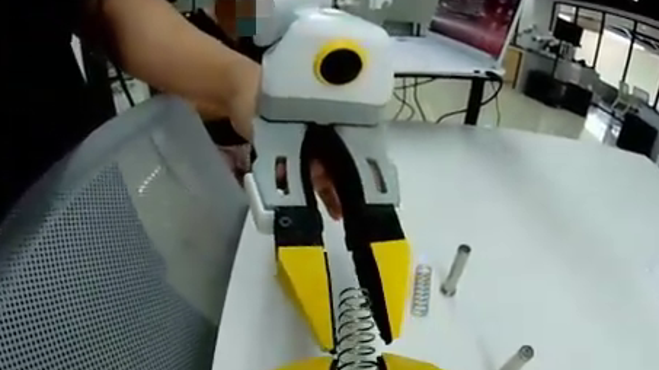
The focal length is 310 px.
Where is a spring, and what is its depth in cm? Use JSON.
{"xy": [355, 351], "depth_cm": 12.6}
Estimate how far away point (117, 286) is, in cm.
18.1
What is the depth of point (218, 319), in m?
0.27
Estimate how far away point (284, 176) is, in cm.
16.5
